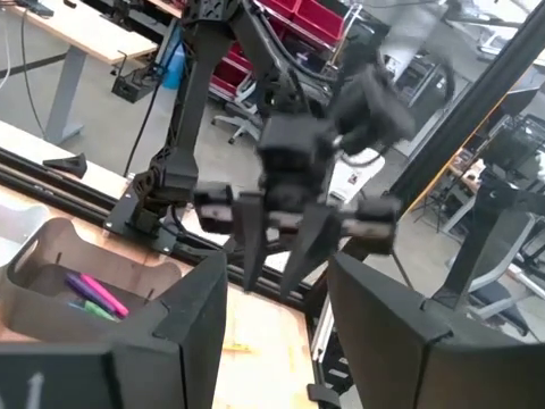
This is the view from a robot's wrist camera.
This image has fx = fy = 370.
How far does pixel column 467, row 134 lie from the point of view of this shot?
573 millimetres
How far does pixel column 310, row 57 lie from the point of view of this shot?
3994 millimetres
How far does pixel column 528, row 42 lie from the point of view of this shot?
513 millimetres
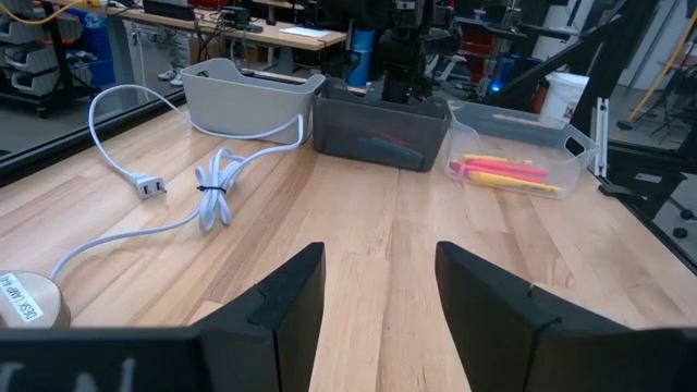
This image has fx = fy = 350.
How far does pixel column 271, row 218 lie from the point of view of this shot?
367 millimetres
How far does pixel column 643, row 154 lie from the point of view of this shot?
683 millimetres
How far does pixel column 366, row 289 lie from the point of view of this shot?
299 millimetres
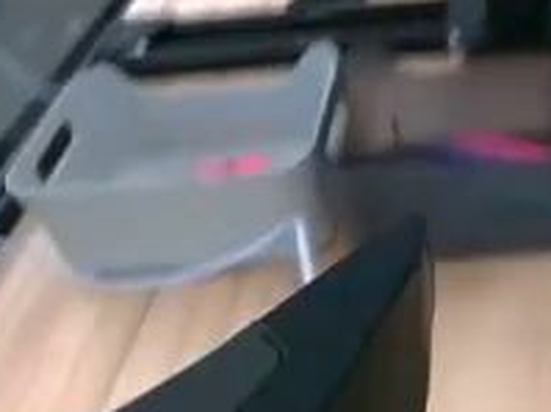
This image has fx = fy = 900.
How far does pixel column 123, row 302 lie from the point of view of this shot?
615 millimetres
How far does pixel column 497, row 382 lie from the point of view of this shot?
482 millimetres
How far does pixel column 87, row 181 lie from the point of view of this shot?
681 millimetres
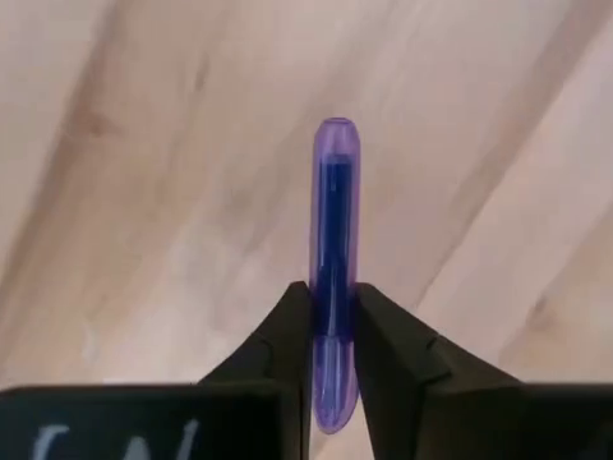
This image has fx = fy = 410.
How far does pixel column 47, row 73 lie from the point of view of this shot?
124 millimetres
How far does pixel column 422, row 281 lie from the point of view of this shot?
163 millimetres
How far does pixel column 231, row 281 lie from the point of view of this shot?
151 millimetres
